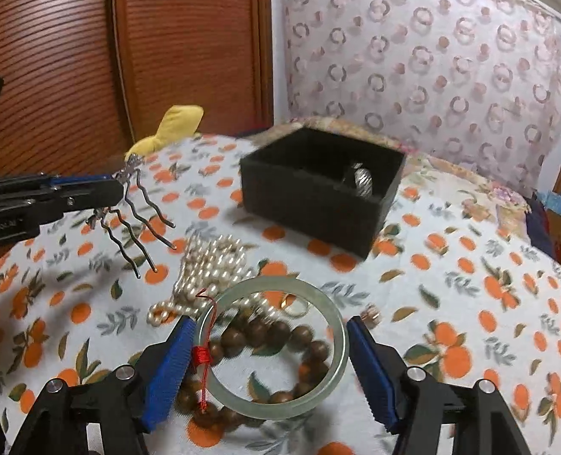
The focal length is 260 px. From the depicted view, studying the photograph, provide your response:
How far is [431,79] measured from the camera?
144.9 cm

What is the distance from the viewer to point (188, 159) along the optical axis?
377 millimetres

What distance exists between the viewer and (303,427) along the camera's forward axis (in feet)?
0.36

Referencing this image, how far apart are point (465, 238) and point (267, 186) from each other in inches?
8.59

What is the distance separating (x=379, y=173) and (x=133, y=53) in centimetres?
83.9

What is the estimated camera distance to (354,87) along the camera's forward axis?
5.942 ft

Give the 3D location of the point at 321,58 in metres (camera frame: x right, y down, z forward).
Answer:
(0.342, -1.387, 1.802)

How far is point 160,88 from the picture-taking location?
76.6cm

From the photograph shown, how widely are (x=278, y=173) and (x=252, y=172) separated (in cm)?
2.7

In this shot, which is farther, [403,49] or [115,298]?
[403,49]

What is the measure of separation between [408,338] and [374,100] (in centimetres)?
206.5

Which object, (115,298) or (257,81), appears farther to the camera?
(257,81)

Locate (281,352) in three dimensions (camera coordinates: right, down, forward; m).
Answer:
(0.001, 0.076, 0.148)

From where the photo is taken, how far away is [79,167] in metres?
0.64

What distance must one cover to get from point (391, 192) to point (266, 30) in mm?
1341

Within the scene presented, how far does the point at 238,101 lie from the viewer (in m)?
1.14

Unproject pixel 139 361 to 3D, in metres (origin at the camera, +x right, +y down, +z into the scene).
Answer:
(-0.050, 0.046, 0.074)

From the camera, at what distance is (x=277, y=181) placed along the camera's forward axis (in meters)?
0.22

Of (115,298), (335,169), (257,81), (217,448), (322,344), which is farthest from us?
(257,81)

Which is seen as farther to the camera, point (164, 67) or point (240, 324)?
point (164, 67)

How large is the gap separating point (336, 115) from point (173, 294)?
2179 millimetres

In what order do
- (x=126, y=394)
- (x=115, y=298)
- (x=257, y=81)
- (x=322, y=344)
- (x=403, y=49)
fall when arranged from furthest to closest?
(x=403, y=49)
(x=257, y=81)
(x=115, y=298)
(x=322, y=344)
(x=126, y=394)

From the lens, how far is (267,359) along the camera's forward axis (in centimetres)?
14.4
